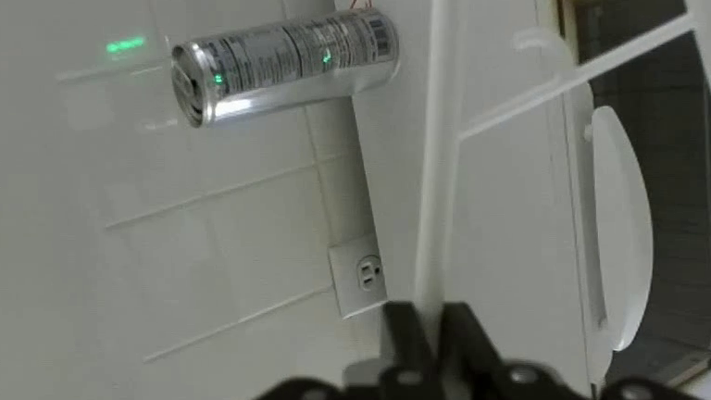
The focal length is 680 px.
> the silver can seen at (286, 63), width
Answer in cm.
It's about 5.7cm across.
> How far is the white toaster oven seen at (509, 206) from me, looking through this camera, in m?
I'd estimate 0.452m.
